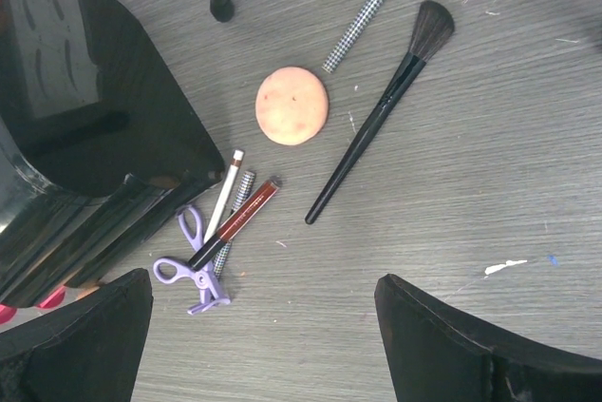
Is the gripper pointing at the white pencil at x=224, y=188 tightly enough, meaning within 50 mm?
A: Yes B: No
B

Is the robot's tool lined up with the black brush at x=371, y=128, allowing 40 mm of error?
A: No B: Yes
A

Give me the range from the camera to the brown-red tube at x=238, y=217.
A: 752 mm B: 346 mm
B

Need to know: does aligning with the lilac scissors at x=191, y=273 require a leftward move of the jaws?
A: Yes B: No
A

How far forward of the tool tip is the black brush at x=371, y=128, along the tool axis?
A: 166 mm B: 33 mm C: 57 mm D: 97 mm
A

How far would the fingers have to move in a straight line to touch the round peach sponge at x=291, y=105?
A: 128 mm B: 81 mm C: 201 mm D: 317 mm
C

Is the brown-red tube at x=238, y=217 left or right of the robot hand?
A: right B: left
B

